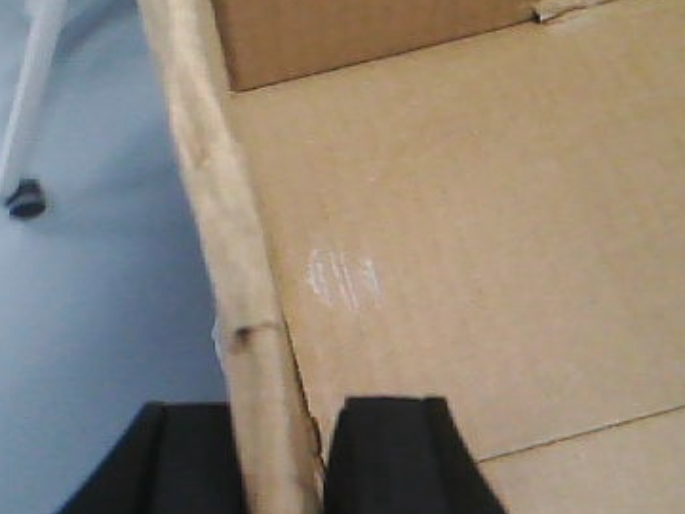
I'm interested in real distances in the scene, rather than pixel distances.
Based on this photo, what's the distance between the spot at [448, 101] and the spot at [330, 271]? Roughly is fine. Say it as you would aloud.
seven centimetres
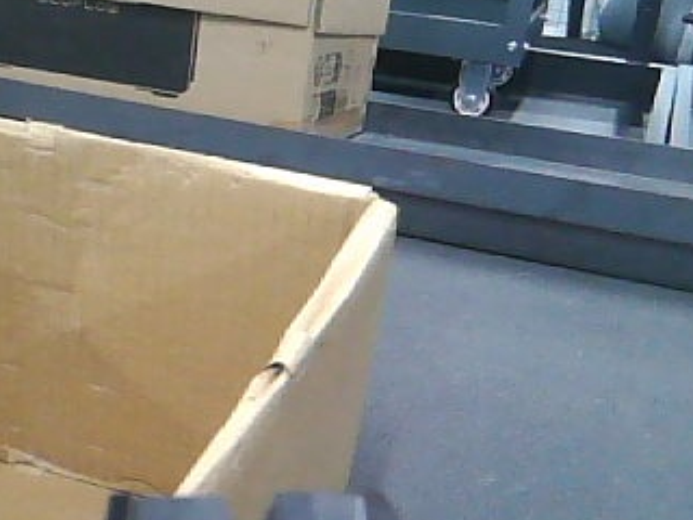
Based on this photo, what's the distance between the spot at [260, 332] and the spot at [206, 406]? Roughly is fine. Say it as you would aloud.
five centimetres
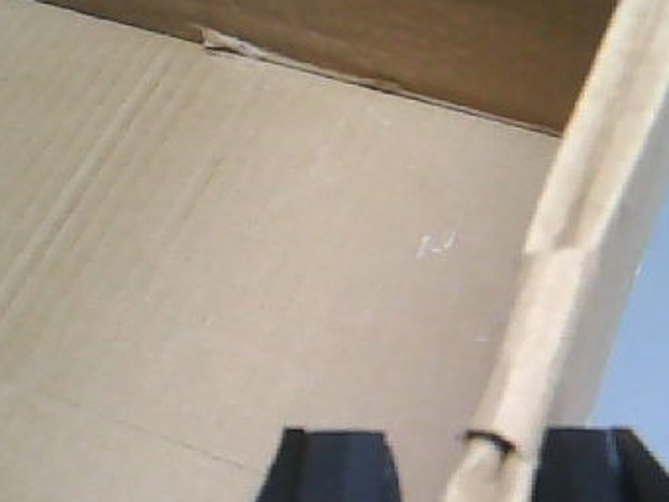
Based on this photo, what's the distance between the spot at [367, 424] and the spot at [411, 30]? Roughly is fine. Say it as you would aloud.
twelve centimetres
